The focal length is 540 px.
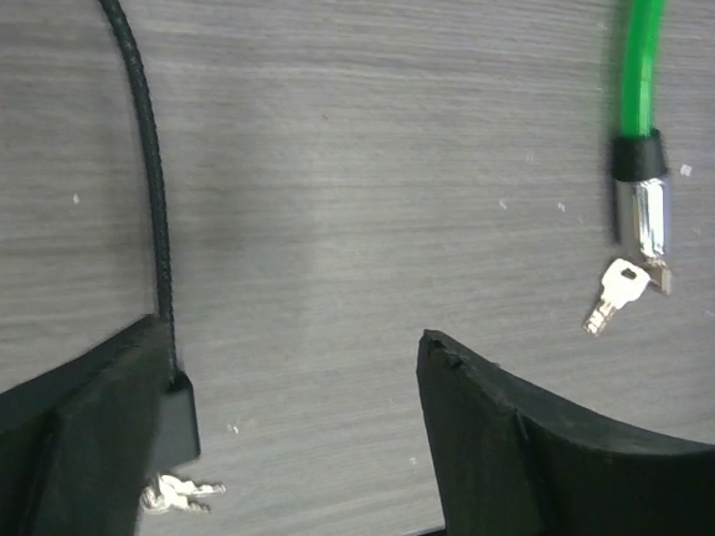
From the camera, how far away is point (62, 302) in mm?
176

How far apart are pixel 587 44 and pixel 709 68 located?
8.0 cm

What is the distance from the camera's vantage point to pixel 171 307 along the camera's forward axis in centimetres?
19.2

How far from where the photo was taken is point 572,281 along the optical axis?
0.916ft

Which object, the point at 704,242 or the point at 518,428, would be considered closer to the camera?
the point at 518,428

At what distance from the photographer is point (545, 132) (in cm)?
24.4

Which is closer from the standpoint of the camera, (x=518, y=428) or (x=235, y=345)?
(x=518, y=428)

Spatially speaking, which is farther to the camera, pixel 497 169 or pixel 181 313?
pixel 497 169

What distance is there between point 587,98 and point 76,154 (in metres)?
0.214

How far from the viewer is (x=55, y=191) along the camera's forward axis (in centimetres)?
16.5

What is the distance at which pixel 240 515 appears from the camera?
0.233m

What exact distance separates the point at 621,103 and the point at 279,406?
0.201m

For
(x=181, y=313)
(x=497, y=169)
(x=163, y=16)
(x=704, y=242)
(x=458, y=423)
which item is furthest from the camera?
(x=704, y=242)

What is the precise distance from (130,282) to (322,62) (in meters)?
0.104

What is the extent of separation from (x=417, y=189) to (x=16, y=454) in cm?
18.2

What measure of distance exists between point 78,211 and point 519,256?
0.190 meters

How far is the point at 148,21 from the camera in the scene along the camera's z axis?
16.4 cm

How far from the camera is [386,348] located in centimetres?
24.1

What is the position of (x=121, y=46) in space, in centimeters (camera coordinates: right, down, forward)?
(-7.4, -7.0, 16.1)

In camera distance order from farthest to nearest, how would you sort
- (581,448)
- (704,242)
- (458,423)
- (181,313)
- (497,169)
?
(704,242) → (497,169) → (181,313) → (458,423) → (581,448)

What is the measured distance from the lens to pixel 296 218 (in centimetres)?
20.5

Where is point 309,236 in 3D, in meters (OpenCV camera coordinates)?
(-0.019, -0.012, 0.209)

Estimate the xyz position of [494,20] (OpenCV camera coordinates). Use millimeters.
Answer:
(53, -98, 218)
